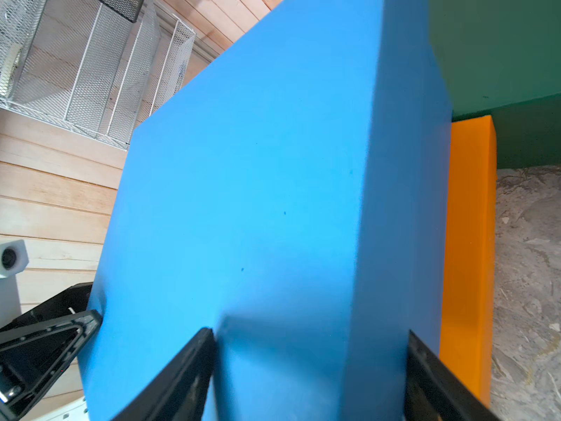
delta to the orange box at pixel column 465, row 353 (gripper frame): 89 millimetres to the right, 41 millimetres down, 24 millimetres forward.
